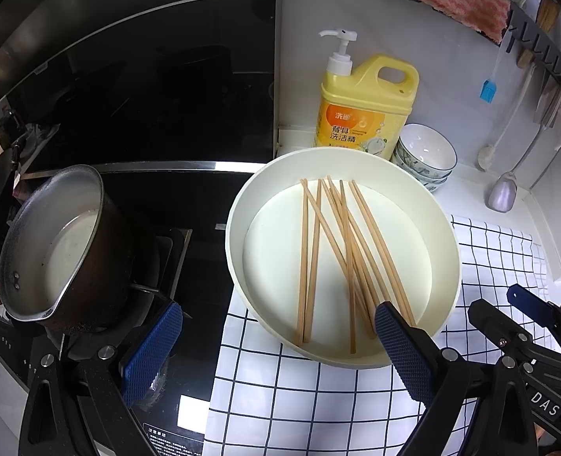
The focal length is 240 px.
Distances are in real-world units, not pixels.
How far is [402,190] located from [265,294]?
0.827 ft

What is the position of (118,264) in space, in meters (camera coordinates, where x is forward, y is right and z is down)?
(0.203, -0.164, 0.036)

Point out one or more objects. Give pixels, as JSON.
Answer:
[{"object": "pot", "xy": [54, 243]}]

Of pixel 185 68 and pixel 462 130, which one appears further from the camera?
pixel 462 130

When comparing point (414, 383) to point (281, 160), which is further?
point (281, 160)

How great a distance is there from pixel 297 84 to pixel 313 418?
19.08 inches

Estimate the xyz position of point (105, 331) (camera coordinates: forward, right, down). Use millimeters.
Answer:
(219, -217, 126)

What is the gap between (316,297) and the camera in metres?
0.270

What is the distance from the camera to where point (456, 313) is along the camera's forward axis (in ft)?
0.907

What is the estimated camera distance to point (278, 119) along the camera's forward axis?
40.5 cm

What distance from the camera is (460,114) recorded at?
0.336 metres

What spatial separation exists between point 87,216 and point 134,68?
9.00 inches

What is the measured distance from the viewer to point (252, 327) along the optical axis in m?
0.265

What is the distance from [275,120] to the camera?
35.5 cm

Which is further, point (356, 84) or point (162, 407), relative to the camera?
point (356, 84)

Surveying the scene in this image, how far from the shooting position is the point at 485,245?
342 mm

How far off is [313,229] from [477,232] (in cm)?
33.6

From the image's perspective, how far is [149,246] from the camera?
0.899 ft
